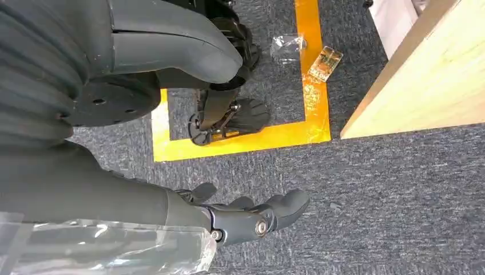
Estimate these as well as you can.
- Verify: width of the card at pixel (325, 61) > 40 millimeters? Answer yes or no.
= yes
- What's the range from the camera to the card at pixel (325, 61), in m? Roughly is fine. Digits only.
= 0.66
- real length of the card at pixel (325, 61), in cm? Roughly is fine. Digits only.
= 9
